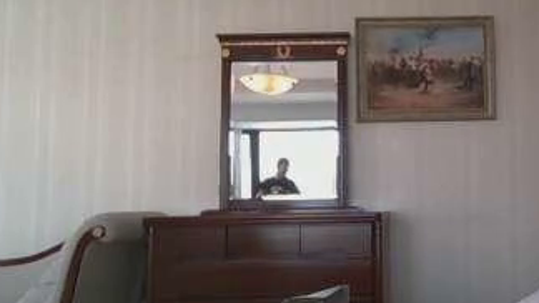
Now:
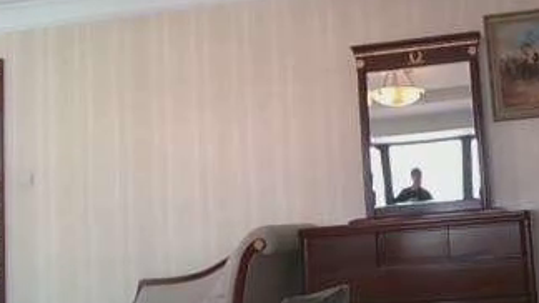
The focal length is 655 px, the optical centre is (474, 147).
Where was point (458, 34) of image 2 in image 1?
[328, 33]
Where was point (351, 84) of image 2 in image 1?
[215, 72]
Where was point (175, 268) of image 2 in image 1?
[0, 252]
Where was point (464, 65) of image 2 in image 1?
[332, 65]
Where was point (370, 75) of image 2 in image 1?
[235, 65]
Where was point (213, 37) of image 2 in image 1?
[65, 8]
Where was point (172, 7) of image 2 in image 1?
out of view
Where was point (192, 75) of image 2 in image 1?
[37, 46]
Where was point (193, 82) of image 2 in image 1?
[38, 54]
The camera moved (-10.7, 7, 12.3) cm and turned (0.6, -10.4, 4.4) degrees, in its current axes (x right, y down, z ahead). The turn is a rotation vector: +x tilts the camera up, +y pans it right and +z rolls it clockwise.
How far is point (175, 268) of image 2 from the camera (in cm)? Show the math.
In image 1: (0, 252)
Lens distortion: too large to triangulate
Depth by eye ≈ 384.3 cm
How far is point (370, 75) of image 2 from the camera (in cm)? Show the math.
In image 1: (235, 65)
Lens distortion: small
Without the rotation = (235, 65) rotated by (-0.6, 10.4, -4.4) degrees = (358, 89)
Disparity in y = 89 − 75 = 14 px
Pixels from centre = 89 − 147 = -58 px
Depth = (focal length × move down − pixels from centre × move ahead) / disparity = (655 × 7 − (-58) × 12.3) / 14 = (4585 − (-713.4)) / 14 = 5298.4 / 14 = 378.5 cm
